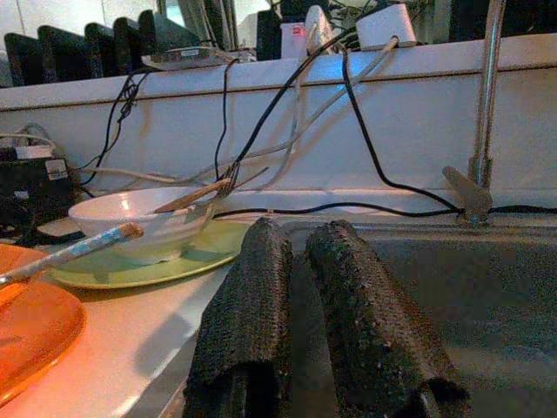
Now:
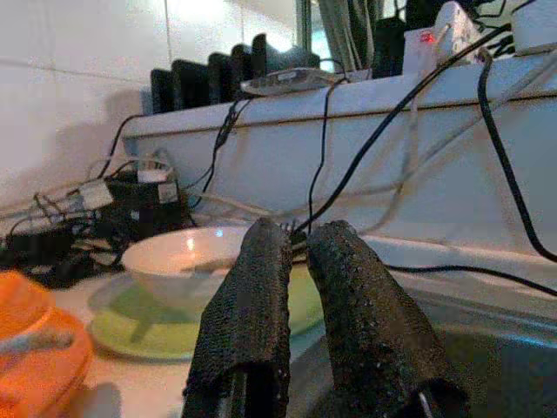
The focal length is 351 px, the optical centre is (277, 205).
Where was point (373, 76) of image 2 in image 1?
[258, 58]
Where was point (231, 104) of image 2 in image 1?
[125, 78]
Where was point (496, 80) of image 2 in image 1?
[353, 67]
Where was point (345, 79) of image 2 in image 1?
[237, 59]
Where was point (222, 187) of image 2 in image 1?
[119, 160]
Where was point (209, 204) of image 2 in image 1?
[106, 177]
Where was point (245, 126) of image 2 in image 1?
[145, 99]
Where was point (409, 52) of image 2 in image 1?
[286, 41]
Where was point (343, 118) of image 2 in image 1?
[239, 93]
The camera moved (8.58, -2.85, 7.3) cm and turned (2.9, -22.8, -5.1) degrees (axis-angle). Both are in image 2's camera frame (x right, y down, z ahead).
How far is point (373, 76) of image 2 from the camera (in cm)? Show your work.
In image 1: (258, 58)
Lens distortion: small
Without the rotation = (258, 58) rotated by (-2.9, 22.8, 5.1) degrees = (415, 75)
Disparity in x = 415 - 373 = 42 px
Pixels from centre = 415 - 277 = 138 px
Depth = (focal length * move right - pixels from centre * move ahead) / disparity = (351 * 8.58 - 138 * 7.3) / 42 = (3011.58 - 1007.4) / 42 = 2004.18 / 42 = 47.7 cm
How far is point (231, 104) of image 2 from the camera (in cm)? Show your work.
In image 1: (125, 78)
Lens distortion: small
Without the rotation = (125, 78) rotated by (-2.9, 22.8, 5.1) degrees = (284, 101)
Disparity in x = 284 - 231 = 53 px
Pixels from centre = 284 - 277 = 7 px
Depth = (focal length * move right - pixels from centre * move ahead) / disparity = (351 * 8.58 - 7 * 7.3) / 53 = (3011.58 - 51.1) / 53 = 2960.48 / 53 = 55.9 cm
